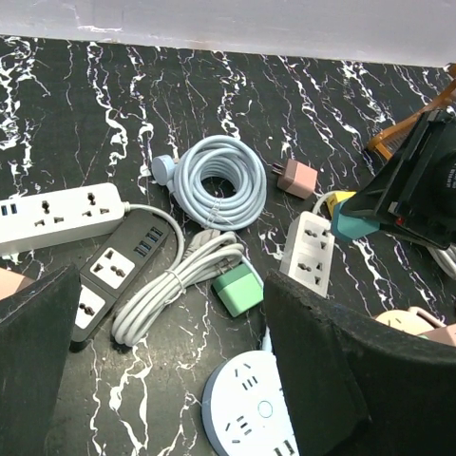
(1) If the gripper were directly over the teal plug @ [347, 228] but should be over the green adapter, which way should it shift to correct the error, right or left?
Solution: left
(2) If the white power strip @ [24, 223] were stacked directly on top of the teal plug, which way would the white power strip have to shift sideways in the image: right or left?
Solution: right
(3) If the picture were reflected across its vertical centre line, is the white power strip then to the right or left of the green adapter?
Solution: right
